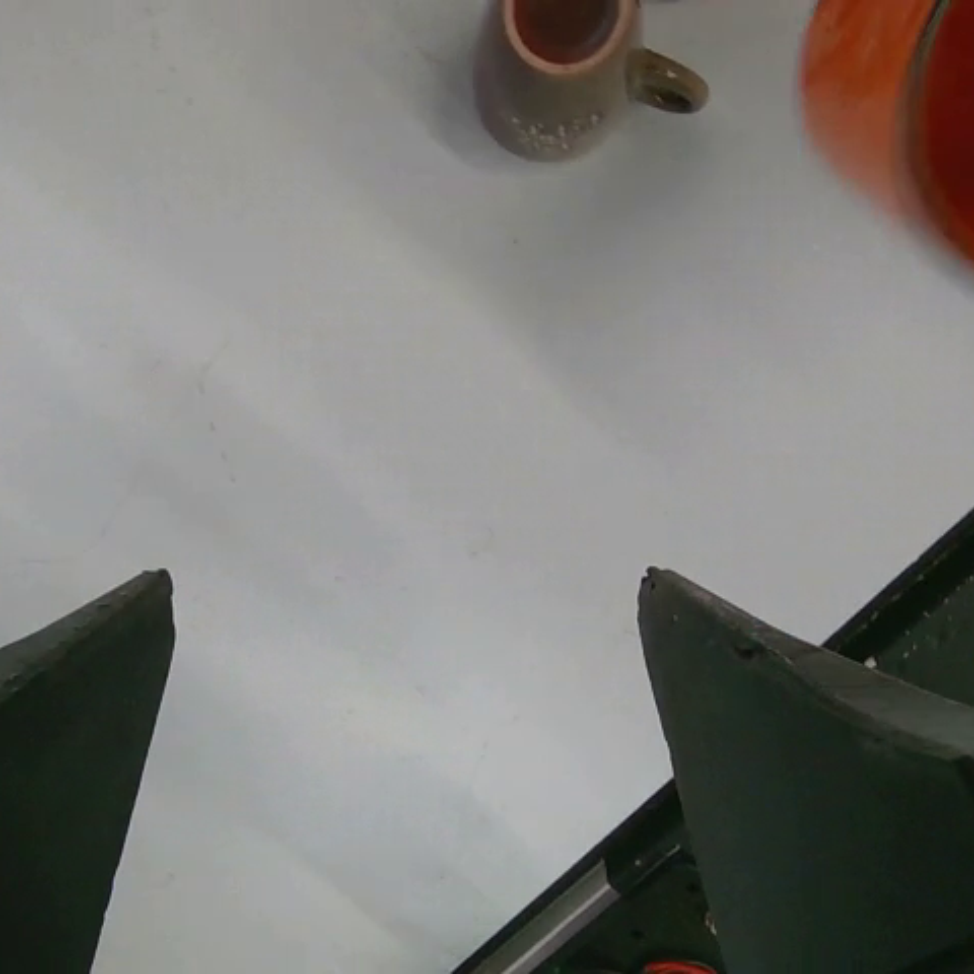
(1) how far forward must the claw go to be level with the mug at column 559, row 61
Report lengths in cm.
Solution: Roughly 19.3 centimetres.
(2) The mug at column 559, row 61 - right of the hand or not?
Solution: Yes.
